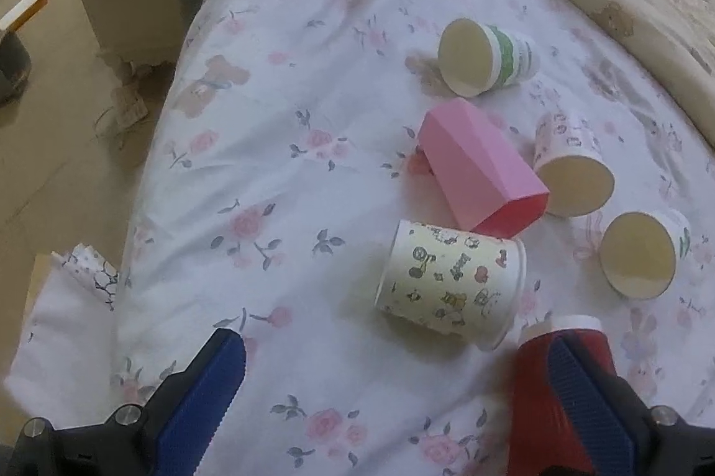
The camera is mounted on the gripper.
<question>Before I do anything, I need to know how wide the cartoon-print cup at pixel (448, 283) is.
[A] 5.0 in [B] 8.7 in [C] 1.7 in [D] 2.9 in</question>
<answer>D</answer>
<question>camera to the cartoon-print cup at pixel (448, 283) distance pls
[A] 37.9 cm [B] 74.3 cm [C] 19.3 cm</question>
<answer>C</answer>
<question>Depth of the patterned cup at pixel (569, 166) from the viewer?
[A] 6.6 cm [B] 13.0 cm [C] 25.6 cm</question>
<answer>C</answer>
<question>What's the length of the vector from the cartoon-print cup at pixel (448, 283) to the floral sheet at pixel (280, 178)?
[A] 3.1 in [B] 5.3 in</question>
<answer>B</answer>
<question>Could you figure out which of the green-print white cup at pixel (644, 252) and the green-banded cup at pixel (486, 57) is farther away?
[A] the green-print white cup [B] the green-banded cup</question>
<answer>B</answer>
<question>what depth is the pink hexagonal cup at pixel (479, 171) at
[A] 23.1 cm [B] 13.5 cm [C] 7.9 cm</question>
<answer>A</answer>
